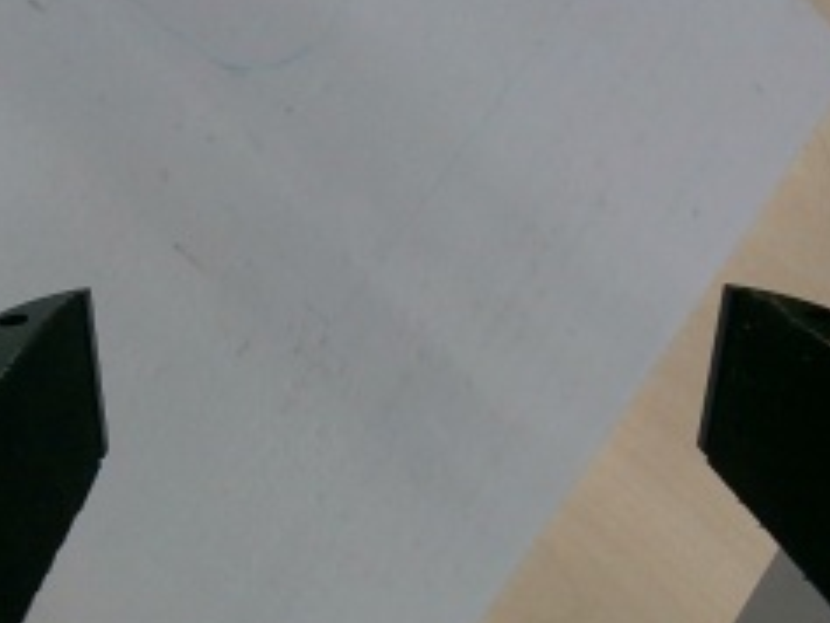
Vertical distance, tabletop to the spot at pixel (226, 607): 0mm
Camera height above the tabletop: 286mm
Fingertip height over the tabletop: 177mm
